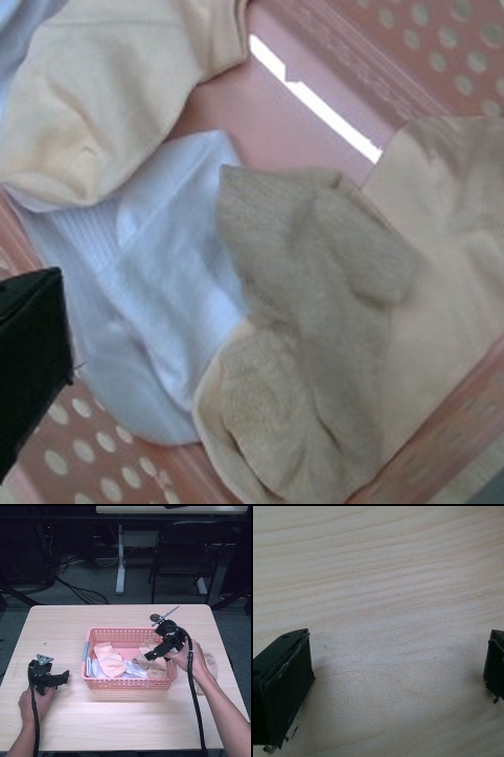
Q: what is distance of the beige knitted sock at (306,288) to the camera
A: Approximately 17.5 cm.
Q: How far does the ribbed white sock at (158,279) lie from the point of view of this shot?
A: Approximately 19.1 cm.
Q: Estimate how far from the lens the paler cream sock at (475,208) is.
A: Approximately 19.9 cm.
Q: What distance separates the peach sock at (101,83) from the camera?
A: Approximately 20.2 cm.
Q: how far apart the paler cream sock at (475,208) and the ribbed white sock at (158,279)
A: Approximately 13.0 cm.
Q: So how far away from us is pixel (488,265) in this picture?
A: Approximately 19.6 cm.
